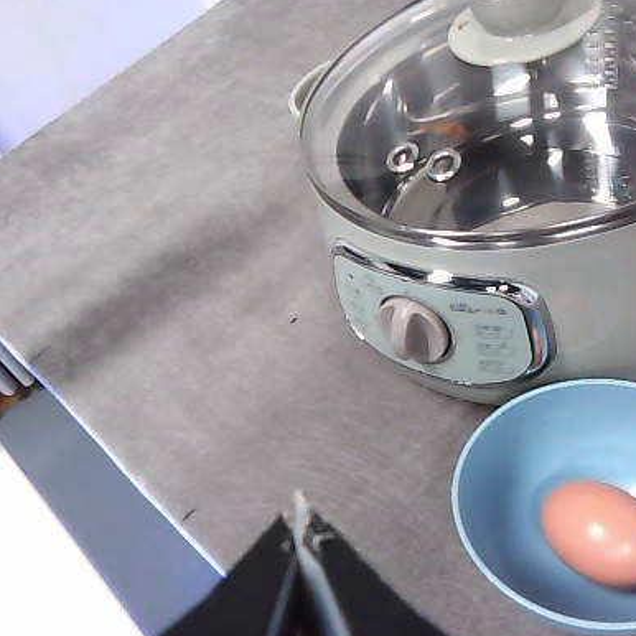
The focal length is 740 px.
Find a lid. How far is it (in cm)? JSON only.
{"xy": [536, 129], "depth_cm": 45.5}
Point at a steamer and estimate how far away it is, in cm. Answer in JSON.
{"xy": [618, 325], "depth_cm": 34.0}
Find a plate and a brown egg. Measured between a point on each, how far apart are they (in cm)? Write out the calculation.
Plate: pixel (503, 491), depth: about 36.8 cm
Brown egg: pixel (605, 533), depth: about 32.9 cm
Difference in the image plane: about 3.6 cm
Depth difference = 36.8 - 32.9 = 3.9 cm
Straight-line distance = sqrt(difference in the image plane^2 + depth difference^2) = sqrt(3.6^2 + 3.9^2) = 5.3 cm
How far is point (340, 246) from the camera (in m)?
0.376
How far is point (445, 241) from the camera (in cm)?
32.7
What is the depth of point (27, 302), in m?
0.633
